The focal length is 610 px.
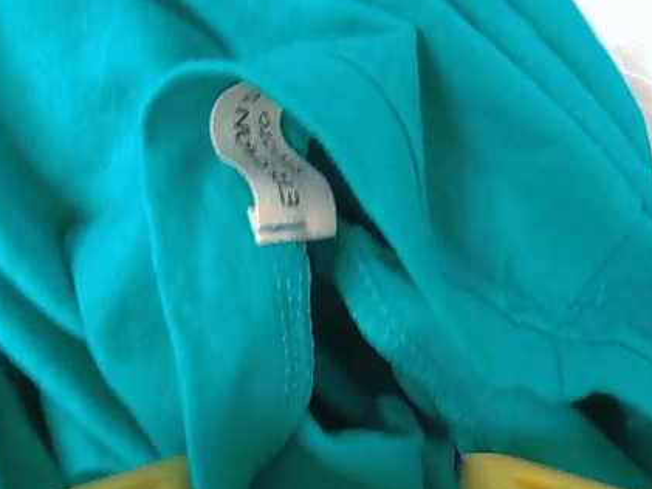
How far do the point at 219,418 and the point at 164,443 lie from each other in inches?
0.59

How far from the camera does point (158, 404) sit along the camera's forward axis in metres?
0.093

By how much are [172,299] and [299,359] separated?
0.020 meters

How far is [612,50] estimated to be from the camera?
0.209 metres

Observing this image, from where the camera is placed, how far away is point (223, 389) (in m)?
0.085

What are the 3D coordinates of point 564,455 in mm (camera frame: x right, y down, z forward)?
(42, 37, 105)

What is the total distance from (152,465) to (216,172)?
0.140 ft

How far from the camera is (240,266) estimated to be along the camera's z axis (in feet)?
0.294

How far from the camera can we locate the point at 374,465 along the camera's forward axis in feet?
0.313

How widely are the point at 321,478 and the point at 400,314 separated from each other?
28 mm

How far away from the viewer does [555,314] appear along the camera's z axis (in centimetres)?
10.7

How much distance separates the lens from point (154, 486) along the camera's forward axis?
7.9cm

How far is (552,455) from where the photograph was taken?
105 mm

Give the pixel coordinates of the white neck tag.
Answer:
(274,166)

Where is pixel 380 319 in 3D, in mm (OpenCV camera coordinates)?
(9, 12, 99)
